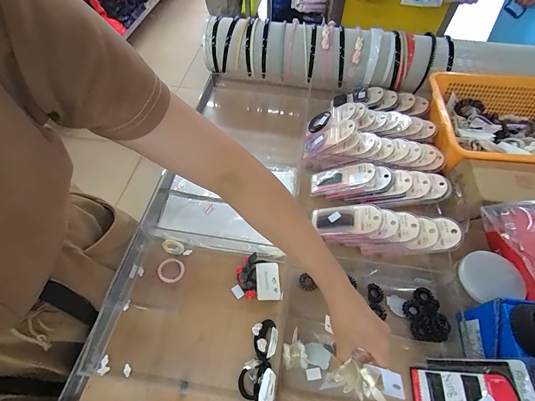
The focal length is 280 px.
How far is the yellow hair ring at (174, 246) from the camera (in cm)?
54.8
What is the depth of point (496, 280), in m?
0.465
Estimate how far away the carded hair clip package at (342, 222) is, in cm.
55.6
